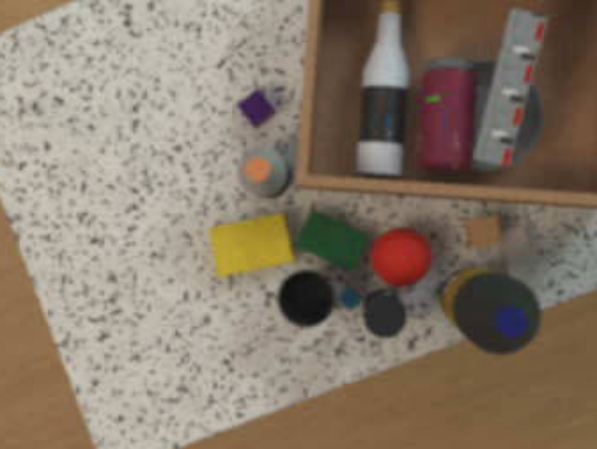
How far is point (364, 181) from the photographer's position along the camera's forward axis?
1152 mm

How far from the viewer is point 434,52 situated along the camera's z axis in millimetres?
1264

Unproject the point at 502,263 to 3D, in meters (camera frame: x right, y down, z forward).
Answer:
(0.274, 0.053, 1.260)

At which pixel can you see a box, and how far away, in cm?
[509,87], 114.1 cm

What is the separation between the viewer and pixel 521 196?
114.0 cm

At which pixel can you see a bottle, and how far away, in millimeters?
[383, 98], 1208 millimeters

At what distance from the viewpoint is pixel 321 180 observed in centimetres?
115.5

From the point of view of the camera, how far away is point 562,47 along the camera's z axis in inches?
49.35

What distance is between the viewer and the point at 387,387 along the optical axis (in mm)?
1924

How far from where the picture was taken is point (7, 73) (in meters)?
1.304

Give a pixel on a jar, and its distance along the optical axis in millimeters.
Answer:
[447, 114], 1168 millimeters

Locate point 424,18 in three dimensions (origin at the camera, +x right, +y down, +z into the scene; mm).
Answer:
(171, -282, 1265)

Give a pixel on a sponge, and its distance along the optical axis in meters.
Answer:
[252,244], 1.242 meters

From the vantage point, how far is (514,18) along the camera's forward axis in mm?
1127
